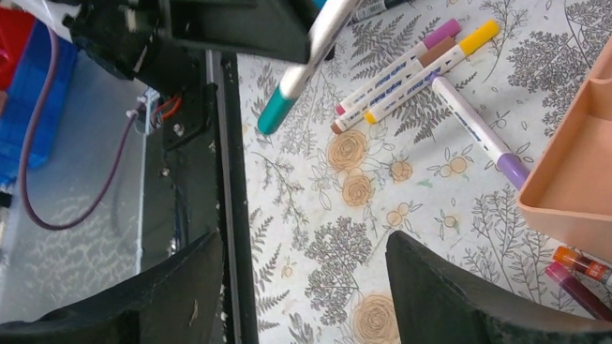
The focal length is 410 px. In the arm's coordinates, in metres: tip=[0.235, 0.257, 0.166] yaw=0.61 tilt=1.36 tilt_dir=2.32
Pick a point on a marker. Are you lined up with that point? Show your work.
Marker: at (319, 36)
Spot straight below the gripper: (438, 303)
Gap right in the image ≈ 0.012 m, ignoring height (the point only appears left of the landing spot because of the viewpoint)
Gap up in the image ≈ 0.090 m
Image right, in the arm's axes = (cos(yaw), sin(yaw)) = (cos(0.61), sin(0.61)) = (0.820, 0.573)
Image up, in the arm's axes = (-sin(yaw), cos(yaw)) = (-0.573, 0.820)
Move = gap right × image right + gap up × image up = 0.012 × (0.820, 0.573) + 0.090 × (-0.573, 0.820) = (-0.042, 0.081) m
Target = tip + move = (0.235, 0.257) + (-0.042, 0.081) = (0.193, 0.338) m
Distance to move = √((-0.042)² + 0.081²) = 0.091 m
Lined up (within 0.02 m)? 0.091 ≥ 0.02, so no
